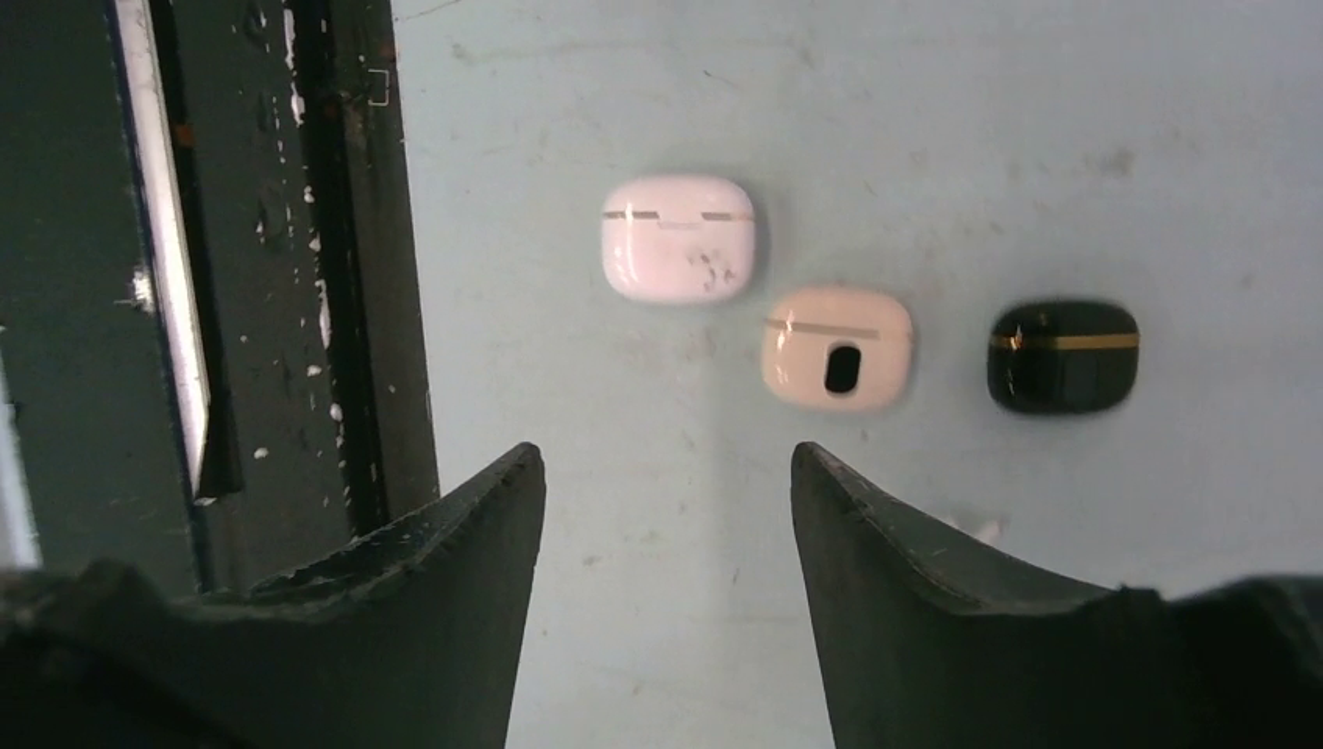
Query: How wide is the small black case seen at [1063, 347] where the fingers would close on it?
Result: 2.0 inches
Query: What is the distance between the camera and the small black case seen at [1063, 347]?
Result: 9.3 inches
Query: the depth at the white charging case seen at [677, 217]?
Result: 8.9 inches
Query: Would you mind estimating how wide the white charging case seen at [677, 217] is?
Result: 2.0 inches
